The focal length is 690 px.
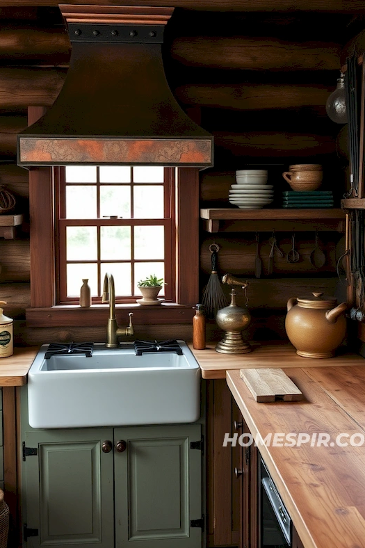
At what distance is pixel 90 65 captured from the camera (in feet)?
11.7

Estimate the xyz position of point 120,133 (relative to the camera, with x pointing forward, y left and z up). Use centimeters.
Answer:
(332, 30, 68)

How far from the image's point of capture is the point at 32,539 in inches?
133

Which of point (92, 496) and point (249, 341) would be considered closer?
point (92, 496)

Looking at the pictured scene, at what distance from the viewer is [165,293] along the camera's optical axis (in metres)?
4.17

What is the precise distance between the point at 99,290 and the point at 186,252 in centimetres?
59

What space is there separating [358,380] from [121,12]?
2.19 meters

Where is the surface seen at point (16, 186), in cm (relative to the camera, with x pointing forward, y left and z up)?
(390, 94, 50)

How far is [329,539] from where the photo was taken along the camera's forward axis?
167 centimetres

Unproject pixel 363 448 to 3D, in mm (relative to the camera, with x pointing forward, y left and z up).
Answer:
(2277, -603, -581)

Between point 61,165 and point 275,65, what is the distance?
1.43 metres

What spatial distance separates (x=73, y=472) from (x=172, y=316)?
3.52 feet

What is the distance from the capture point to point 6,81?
3805mm

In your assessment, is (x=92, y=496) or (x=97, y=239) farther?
(x=97, y=239)

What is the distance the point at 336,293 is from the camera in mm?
4074

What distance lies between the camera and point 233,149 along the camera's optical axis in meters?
4.00

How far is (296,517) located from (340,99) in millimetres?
2325

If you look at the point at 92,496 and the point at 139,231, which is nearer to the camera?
the point at 92,496

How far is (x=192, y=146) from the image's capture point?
11.1 ft

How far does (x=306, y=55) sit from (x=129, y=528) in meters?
2.75

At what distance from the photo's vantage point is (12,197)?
375 centimetres
